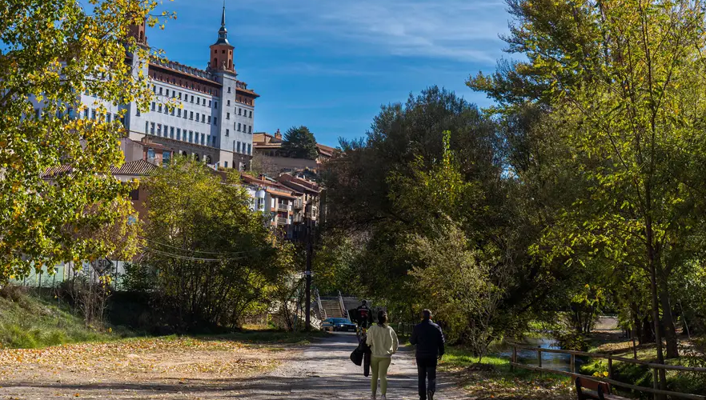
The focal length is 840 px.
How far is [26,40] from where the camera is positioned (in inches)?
632

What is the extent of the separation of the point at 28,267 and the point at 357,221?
2609cm

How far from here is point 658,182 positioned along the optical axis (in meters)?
15.3

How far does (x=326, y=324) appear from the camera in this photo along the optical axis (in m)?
68.0

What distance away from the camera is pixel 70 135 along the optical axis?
55.2 ft

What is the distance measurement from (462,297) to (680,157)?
41.9 feet

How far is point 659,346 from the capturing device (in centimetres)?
1684

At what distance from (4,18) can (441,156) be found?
25797 mm

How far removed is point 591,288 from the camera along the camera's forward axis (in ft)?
70.0

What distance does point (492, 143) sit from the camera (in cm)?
3816

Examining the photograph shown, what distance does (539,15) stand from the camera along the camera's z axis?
32747mm

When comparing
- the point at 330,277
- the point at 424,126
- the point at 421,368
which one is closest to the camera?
the point at 421,368

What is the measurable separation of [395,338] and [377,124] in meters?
28.1

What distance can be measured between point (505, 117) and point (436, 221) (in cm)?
616

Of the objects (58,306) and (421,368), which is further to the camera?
(58,306)

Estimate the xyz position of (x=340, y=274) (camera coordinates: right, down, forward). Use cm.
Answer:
(-79, 481, 5424)

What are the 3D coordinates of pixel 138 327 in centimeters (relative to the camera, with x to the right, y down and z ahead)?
(-1106, 660, 4385)

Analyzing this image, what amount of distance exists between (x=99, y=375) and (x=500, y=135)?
76.3ft

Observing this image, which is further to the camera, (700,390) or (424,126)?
(424,126)

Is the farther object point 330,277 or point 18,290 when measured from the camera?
point 330,277

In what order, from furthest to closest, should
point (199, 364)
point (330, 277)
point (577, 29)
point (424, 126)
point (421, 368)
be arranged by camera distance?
point (330, 277)
point (424, 126)
point (199, 364)
point (577, 29)
point (421, 368)

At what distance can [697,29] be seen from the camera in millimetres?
15596

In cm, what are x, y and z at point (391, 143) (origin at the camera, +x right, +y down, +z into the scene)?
(189, -274, 4101)
